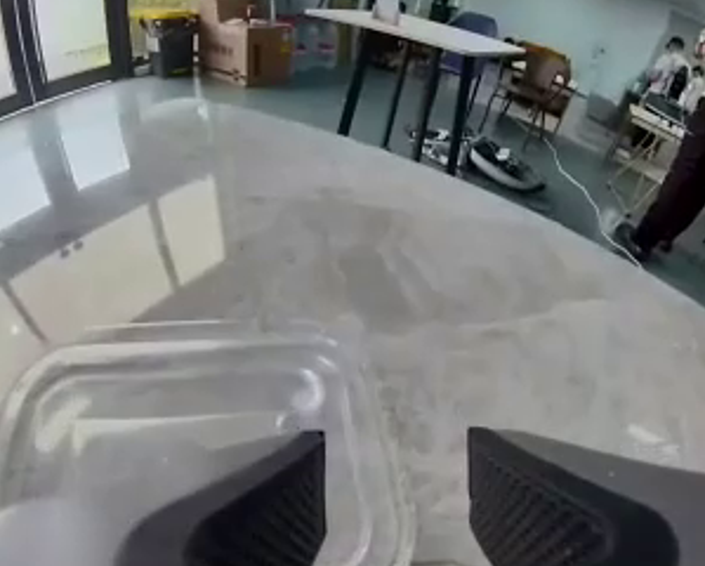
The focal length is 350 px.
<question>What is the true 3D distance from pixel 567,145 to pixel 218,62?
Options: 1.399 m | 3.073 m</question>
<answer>3.073 m</answer>
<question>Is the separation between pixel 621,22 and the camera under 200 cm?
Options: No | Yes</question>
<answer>No</answer>
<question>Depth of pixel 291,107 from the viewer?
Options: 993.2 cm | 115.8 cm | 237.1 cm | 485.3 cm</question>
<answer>237.1 cm</answer>
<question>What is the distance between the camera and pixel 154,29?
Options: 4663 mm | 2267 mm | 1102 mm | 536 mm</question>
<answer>2267 mm</answer>
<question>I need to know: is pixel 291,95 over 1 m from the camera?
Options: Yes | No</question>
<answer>Yes</answer>
